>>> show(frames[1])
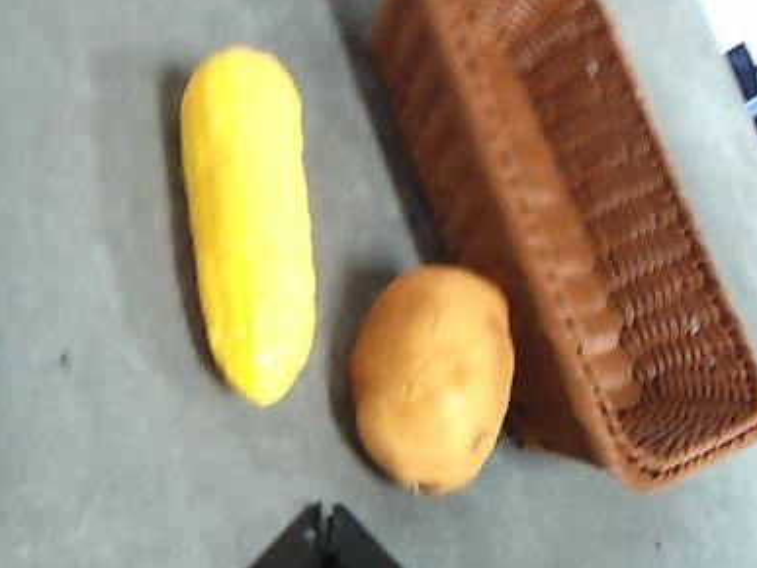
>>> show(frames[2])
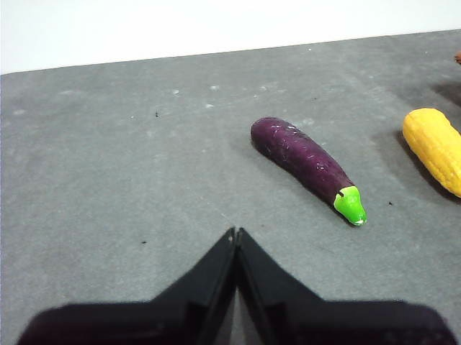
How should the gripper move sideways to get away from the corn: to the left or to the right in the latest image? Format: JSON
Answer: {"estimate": "left"}
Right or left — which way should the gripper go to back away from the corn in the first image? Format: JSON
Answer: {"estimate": "right"}
